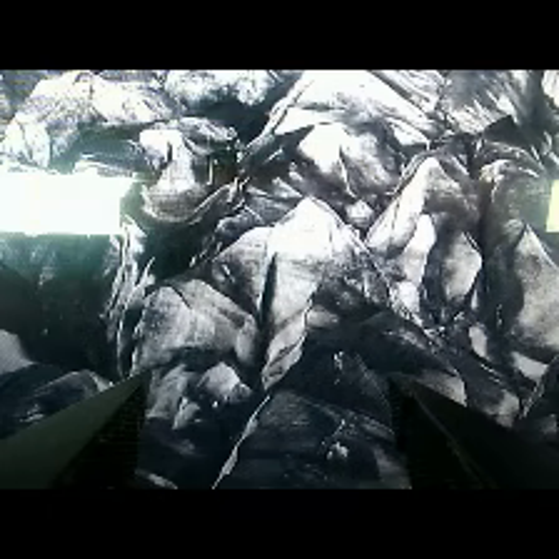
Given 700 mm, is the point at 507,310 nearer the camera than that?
Yes

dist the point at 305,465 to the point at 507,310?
Estimated: 139 mm.

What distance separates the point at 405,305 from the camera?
314 mm, roughly.

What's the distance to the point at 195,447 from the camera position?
325 mm, roughly.

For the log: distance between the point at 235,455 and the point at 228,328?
About 74 mm.

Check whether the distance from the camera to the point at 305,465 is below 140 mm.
No

